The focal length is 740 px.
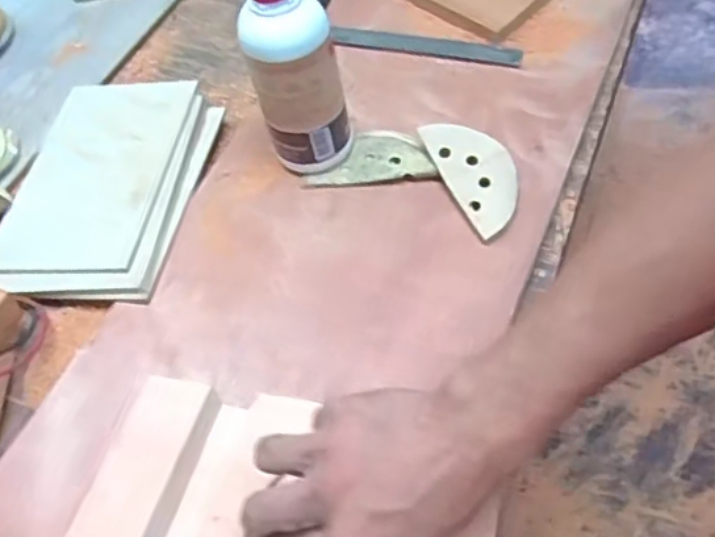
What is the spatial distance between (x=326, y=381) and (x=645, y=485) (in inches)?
38.07

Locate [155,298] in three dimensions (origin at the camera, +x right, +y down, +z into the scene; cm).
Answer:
(-16.1, 2.3, 60.5)

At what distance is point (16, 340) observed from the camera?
601 mm

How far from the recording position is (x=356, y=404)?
41.1 cm

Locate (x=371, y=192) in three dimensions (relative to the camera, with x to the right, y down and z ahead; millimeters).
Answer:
(12, -65, 636)

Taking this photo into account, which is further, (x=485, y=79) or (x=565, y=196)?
(x=485, y=79)

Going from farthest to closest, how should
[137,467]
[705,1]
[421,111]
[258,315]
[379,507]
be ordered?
[705,1] > [421,111] > [258,315] > [137,467] > [379,507]

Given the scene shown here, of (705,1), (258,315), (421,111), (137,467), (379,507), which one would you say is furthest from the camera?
(705,1)

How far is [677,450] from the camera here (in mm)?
1331

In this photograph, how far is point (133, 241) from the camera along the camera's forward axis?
61.9 cm

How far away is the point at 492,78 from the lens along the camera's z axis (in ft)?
2.31

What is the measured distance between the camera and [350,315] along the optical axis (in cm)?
58.2

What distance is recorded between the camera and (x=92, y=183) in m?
0.67

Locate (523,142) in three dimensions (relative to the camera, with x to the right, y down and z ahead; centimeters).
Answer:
(14.9, -11.2, 65.0)

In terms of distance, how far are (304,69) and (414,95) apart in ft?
0.53

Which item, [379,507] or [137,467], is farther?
[137,467]

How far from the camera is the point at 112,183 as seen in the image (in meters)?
0.66

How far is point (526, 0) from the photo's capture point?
28.76 inches

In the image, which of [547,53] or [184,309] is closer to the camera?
[184,309]

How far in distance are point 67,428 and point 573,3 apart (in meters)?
0.62

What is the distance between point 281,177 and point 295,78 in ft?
0.38

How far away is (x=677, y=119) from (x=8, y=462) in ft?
5.45

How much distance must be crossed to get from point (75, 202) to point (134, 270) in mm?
99
